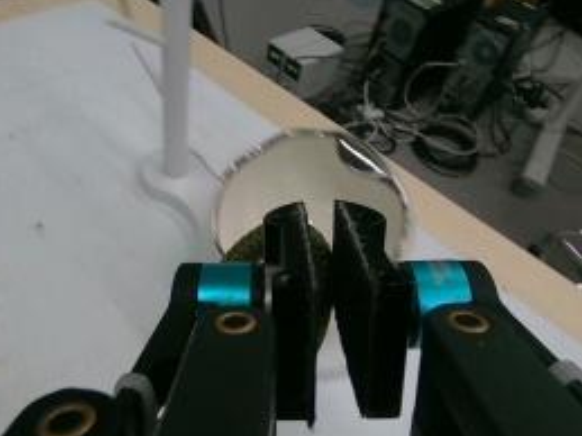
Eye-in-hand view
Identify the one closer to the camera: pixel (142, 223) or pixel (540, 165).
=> Pixel (142, 223)
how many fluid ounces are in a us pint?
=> 16 fluid ounces
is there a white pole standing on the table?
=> yes, there's a white pole with a round base on the left.
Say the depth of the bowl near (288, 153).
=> 13 in
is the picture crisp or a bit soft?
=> it's a bit soft and grainy, especially in the background.
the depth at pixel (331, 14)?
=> 86 in
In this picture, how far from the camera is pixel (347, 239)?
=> 4 in
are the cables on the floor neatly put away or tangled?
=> they're lying in a loose, tangled mess.
